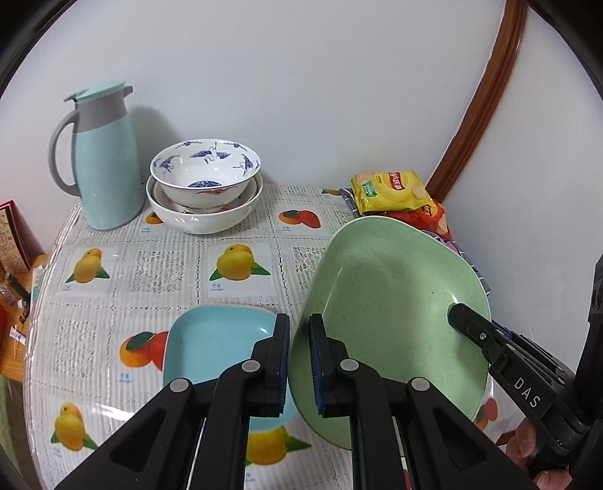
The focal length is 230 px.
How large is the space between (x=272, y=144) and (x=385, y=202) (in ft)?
0.88

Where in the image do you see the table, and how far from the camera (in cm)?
(159, 264), 29.1 cm

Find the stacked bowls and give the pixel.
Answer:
[205,188]

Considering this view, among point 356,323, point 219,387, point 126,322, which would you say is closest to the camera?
point 219,387

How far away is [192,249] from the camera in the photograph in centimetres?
32.5

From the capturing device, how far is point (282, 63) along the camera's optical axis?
30.4 centimetres

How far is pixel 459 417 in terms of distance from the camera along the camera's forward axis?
45mm

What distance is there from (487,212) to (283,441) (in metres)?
0.72

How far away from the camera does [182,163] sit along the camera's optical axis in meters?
0.35

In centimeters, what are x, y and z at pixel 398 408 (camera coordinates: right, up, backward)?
(3.4, -4.9, -6.1)

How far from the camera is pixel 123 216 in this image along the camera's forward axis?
306mm

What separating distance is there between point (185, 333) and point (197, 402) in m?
0.20

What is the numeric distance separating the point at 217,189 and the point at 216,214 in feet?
0.11

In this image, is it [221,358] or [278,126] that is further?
[278,126]

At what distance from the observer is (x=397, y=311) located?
0.483 ft

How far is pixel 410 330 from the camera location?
14.4 cm

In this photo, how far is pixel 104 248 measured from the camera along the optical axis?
272mm

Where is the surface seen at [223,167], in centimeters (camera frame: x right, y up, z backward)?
(-13.8, 17.7, -39.3)

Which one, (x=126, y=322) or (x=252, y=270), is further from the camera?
(x=252, y=270)

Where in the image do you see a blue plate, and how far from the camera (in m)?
(219, 346), 0.240 m

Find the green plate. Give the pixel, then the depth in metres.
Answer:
(387,313), 0.145 metres
